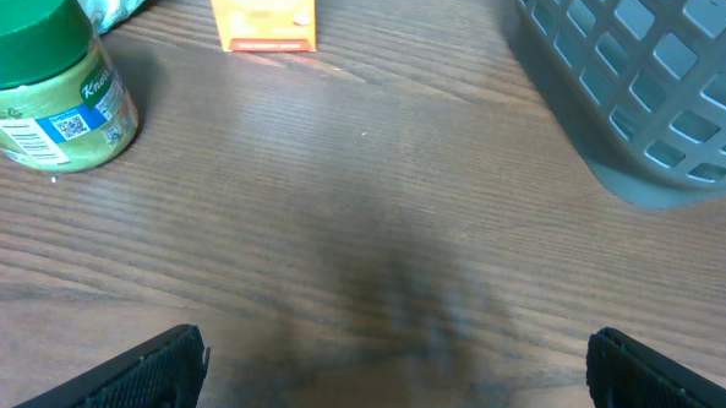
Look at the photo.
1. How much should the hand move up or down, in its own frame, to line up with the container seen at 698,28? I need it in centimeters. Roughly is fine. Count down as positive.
-7
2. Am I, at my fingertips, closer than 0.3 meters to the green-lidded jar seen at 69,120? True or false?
true
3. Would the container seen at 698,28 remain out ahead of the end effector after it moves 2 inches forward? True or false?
true
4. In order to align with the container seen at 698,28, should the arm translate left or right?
right
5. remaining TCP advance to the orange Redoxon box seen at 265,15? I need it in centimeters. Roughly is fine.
23
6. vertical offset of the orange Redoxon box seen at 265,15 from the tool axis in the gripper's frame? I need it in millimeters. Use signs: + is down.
-71
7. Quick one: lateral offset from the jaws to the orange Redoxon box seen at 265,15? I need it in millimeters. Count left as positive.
+89
